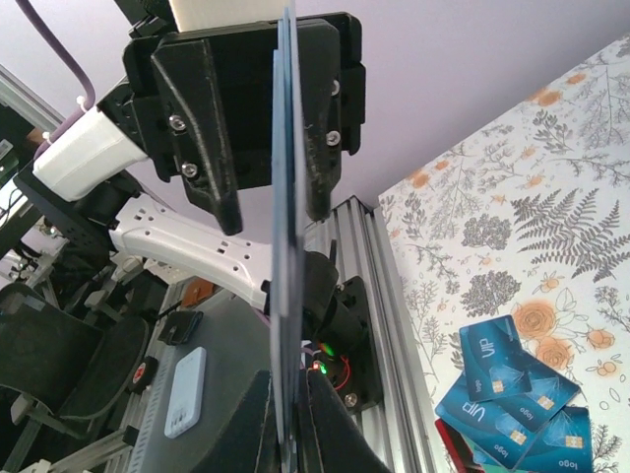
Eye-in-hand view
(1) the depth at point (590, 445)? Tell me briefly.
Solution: The range from the camera to point (590, 445) is 32.5 cm.
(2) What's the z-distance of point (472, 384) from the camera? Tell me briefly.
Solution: The distance from the camera to point (472, 384) is 40.6 cm.
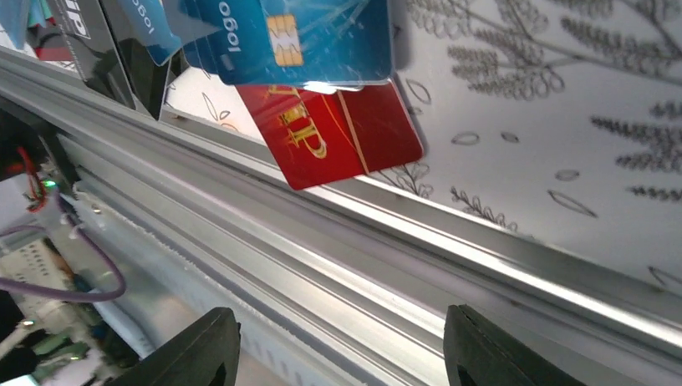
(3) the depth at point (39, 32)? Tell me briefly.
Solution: The range from the camera to point (39, 32) is 18.7 cm.
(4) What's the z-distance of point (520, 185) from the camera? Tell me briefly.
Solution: The distance from the camera to point (520, 185) is 7.4 cm.
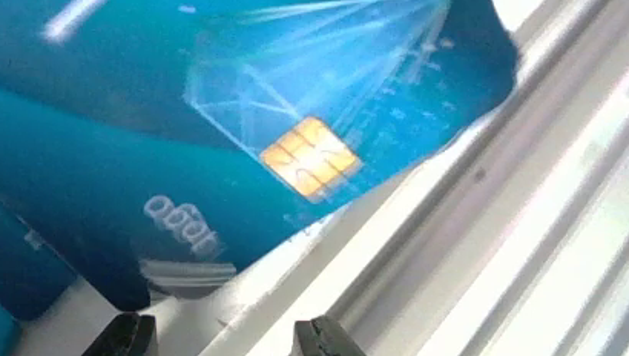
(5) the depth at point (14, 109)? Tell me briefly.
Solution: The range from the camera to point (14, 109) is 6.6 cm.
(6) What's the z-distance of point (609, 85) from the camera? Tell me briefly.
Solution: The distance from the camera to point (609, 85) is 17.9 cm.
